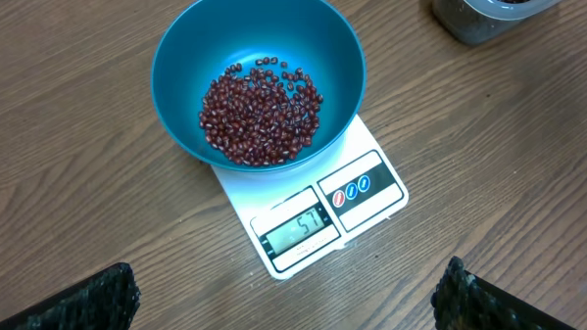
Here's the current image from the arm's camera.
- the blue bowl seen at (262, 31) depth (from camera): 30.4 cm.
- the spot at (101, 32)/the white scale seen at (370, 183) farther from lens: The spot at (101, 32).
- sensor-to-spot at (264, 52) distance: 31.7 cm.
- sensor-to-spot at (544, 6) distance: 31.3 cm.
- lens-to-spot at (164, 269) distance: 30.0 cm.
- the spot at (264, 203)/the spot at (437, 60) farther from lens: The spot at (437, 60).
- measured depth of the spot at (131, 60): 37.1 cm.
